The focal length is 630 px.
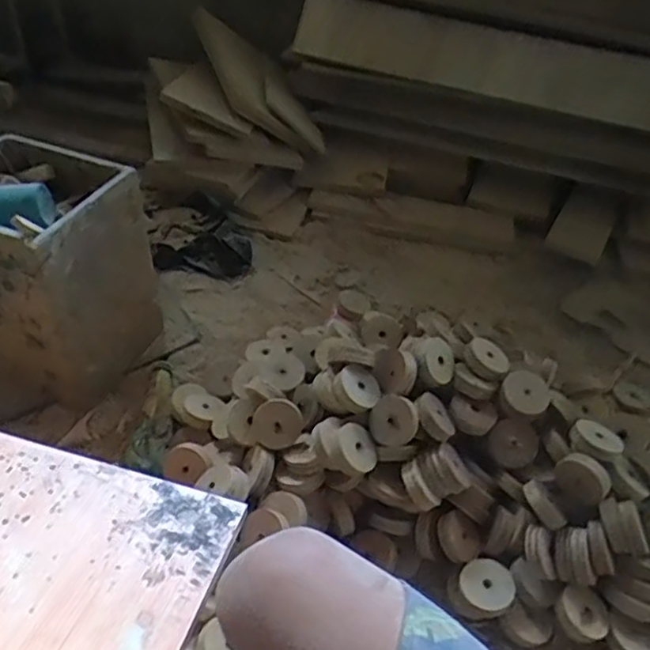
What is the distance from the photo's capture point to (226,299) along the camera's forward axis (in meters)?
1.196

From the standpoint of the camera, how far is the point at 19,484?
517 millimetres

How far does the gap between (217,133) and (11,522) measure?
114.5 centimetres

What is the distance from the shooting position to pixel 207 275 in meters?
1.266

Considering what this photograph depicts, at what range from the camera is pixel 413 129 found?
5.042 feet

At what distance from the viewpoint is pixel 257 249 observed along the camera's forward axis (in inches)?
53.16

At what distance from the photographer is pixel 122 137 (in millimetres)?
1722

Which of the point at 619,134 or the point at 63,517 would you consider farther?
the point at 619,134

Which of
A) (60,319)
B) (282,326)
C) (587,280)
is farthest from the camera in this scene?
(587,280)

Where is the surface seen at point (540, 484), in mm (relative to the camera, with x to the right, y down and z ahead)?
(267, 197, 781)

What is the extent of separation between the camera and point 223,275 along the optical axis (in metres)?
1.276

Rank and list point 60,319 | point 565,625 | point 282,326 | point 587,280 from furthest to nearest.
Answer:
point 587,280
point 282,326
point 60,319
point 565,625

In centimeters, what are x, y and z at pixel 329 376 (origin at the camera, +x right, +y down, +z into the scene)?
(0.6, 6.7, 83.0)

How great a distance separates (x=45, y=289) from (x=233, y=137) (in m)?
0.813

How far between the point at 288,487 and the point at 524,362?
1.231ft

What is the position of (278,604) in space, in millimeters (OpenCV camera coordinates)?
(-30, 180, 405)

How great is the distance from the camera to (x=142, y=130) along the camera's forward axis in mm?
1714

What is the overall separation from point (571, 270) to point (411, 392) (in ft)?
2.246

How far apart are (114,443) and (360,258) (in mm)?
668

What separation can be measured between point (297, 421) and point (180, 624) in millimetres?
390

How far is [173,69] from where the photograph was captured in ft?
5.365

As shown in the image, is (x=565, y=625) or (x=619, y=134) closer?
(x=565, y=625)

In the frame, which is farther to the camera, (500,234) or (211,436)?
(500,234)
